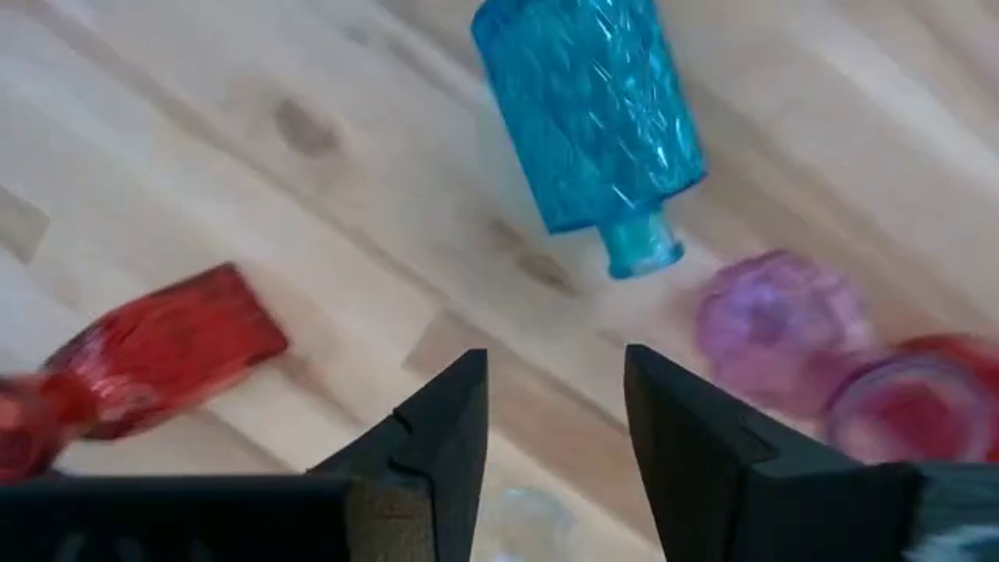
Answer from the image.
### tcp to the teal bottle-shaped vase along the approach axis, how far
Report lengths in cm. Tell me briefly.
7.9 centimeters or so.

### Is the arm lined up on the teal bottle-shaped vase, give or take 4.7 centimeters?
no

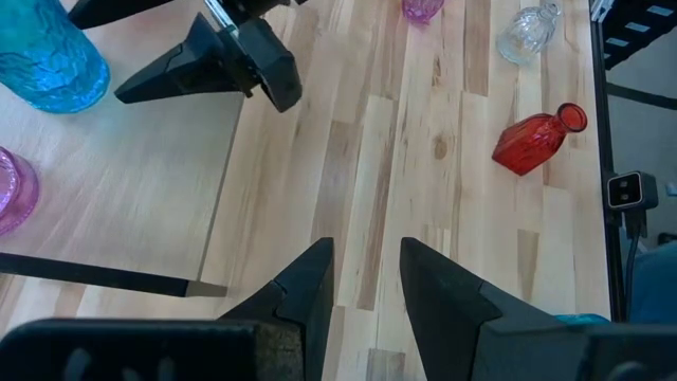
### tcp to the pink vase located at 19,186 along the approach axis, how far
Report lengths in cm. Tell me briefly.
11.5 centimeters or so.

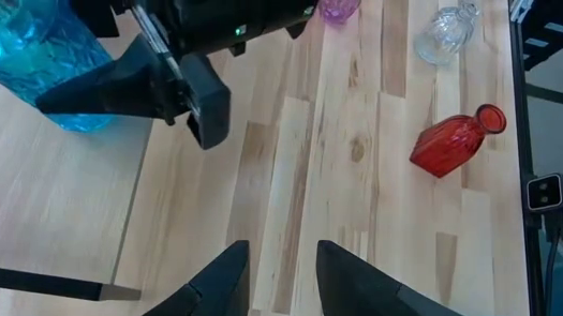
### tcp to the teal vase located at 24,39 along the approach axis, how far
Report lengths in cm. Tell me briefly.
9.7 centimeters or so.

